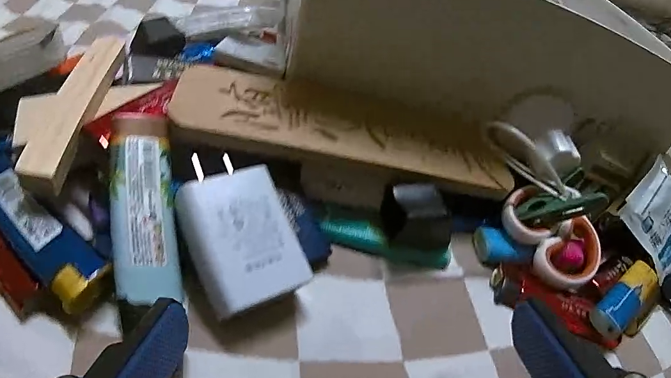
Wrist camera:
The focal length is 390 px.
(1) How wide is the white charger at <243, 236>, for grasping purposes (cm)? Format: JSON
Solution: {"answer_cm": 3.7}
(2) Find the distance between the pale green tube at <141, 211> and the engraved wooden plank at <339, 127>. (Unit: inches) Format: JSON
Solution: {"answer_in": 3.5}
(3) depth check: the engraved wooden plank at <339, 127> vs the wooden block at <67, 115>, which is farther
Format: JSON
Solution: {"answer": "engraved wooden plank"}
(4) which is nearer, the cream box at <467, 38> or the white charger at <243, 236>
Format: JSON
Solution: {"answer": "white charger"}
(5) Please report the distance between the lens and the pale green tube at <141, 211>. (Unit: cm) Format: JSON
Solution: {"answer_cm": 12.1}
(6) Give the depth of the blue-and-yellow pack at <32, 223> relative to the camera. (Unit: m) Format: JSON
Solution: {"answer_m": 0.107}
